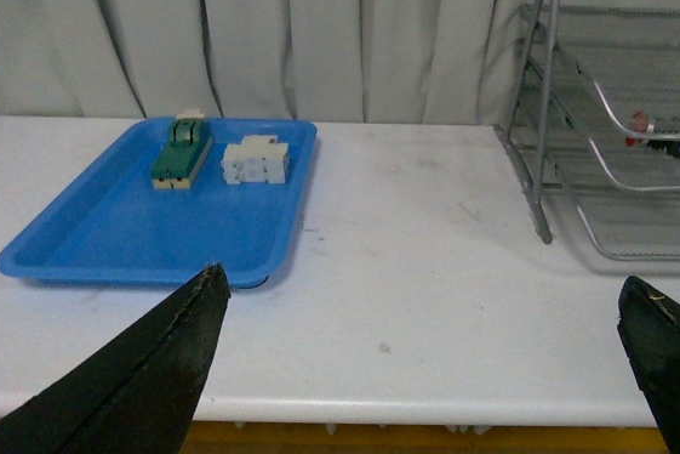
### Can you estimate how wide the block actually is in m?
0.054m

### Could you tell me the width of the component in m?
0.080m

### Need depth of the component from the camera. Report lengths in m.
0.587m

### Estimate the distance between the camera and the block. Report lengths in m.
0.611m

